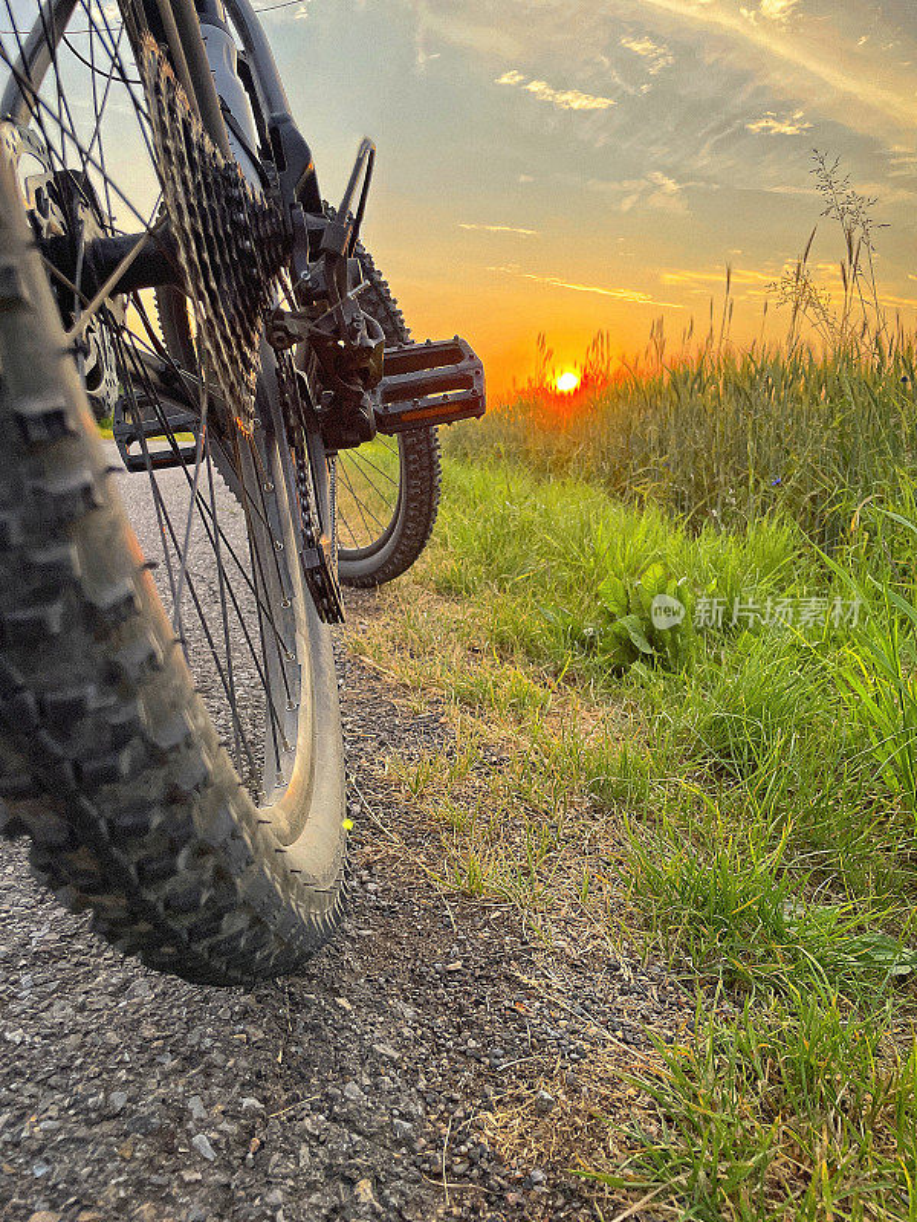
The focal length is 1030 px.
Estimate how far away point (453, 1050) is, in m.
0.553
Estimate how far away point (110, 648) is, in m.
0.382
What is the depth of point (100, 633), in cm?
38.0
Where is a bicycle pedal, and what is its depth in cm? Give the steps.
Pixel: (430, 385)
Edges: (376, 407), (483, 367)
Size in the image = √((483 − 376)² + (407 − 367)²) = 114 px
Physical size ≈ 10.0 cm
Depth = focal length × physical size ÷ size in the image = 1030 × 10.0 ÷ 114 = 90.4 cm
